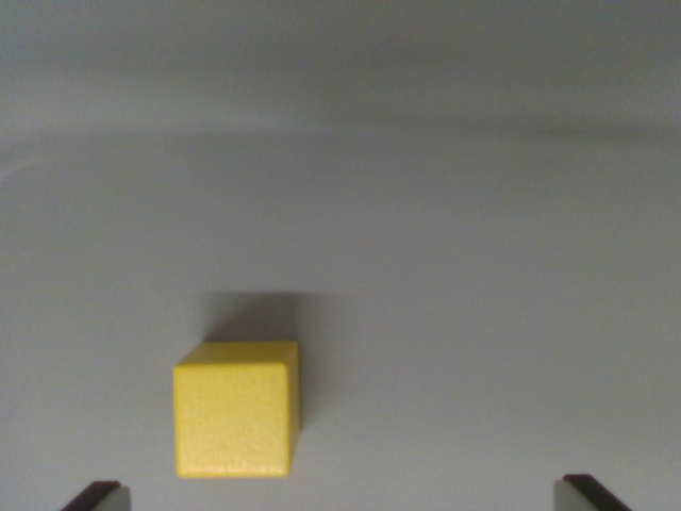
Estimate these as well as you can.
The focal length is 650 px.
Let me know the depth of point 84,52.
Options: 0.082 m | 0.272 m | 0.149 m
0.272 m
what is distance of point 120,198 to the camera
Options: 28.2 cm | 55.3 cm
28.2 cm
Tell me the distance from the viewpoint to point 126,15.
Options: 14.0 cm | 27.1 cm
27.1 cm
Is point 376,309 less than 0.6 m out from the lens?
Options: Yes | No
Yes
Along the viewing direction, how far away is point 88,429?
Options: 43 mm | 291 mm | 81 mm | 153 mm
291 mm
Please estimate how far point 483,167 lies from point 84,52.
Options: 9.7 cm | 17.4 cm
17.4 cm
